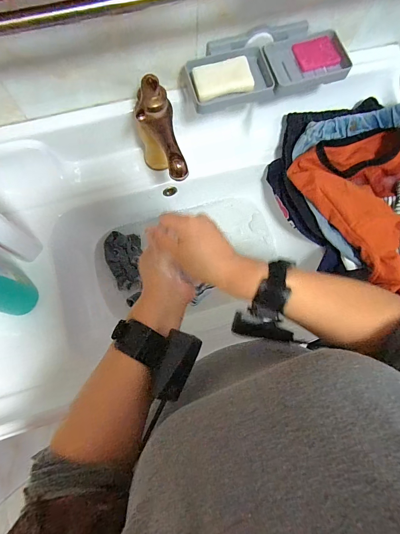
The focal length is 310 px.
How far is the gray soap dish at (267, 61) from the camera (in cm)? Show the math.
Endpoints: (183, 85), (344, 46)
Physical size ≈ 26.8 cm
Size in the image = √((344 − 183)² + (85 − 46)²) = 166 px
Depth = focal length × physical size / size in the image = 310 × 26.8 / 166 = 50.0 cm
